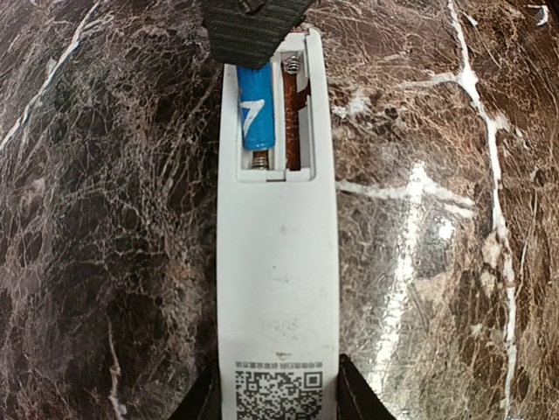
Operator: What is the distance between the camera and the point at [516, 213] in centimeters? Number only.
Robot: 10.6
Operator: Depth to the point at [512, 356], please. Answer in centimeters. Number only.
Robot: 9.3
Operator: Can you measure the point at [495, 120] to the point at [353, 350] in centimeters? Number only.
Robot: 12.6
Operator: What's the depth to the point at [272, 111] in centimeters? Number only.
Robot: 8.8
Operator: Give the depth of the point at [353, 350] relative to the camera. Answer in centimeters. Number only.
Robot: 9.7
